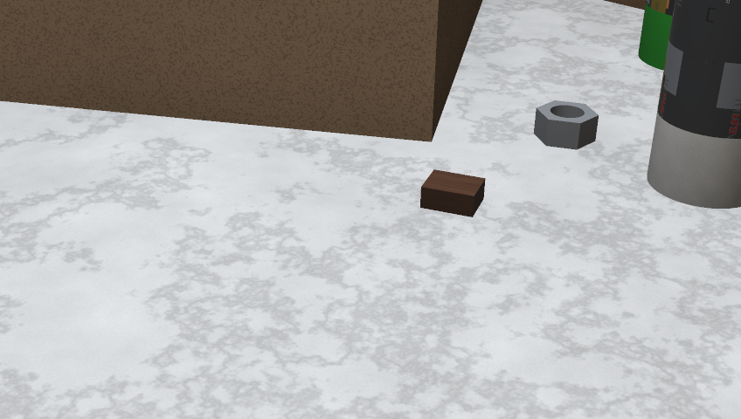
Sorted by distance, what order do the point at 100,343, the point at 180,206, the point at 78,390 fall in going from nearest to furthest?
the point at 78,390 < the point at 100,343 < the point at 180,206

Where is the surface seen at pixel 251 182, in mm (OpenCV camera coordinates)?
(-65, -14, 539)

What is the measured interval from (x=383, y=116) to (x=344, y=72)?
0.114 feet

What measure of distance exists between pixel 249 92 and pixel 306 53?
0.148 feet

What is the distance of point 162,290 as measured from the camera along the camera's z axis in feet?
1.452

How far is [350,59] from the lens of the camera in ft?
1.897

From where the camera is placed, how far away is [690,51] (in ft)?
1.625

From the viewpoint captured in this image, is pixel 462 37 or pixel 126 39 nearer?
pixel 126 39

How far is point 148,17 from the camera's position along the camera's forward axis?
59.1cm

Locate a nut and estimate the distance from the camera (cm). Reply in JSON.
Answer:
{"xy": [565, 125], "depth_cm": 58.0}

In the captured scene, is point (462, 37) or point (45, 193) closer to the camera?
point (45, 193)

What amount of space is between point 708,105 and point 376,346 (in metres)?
0.219

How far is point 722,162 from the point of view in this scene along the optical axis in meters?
0.509

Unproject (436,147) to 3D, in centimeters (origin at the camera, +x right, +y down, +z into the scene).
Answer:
(3.9, -3.6, 58.4)

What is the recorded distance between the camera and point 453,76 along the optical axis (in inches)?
26.67

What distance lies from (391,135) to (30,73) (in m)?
0.232

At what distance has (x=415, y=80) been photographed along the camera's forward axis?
576 millimetres

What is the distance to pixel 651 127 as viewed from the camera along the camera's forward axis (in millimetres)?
618
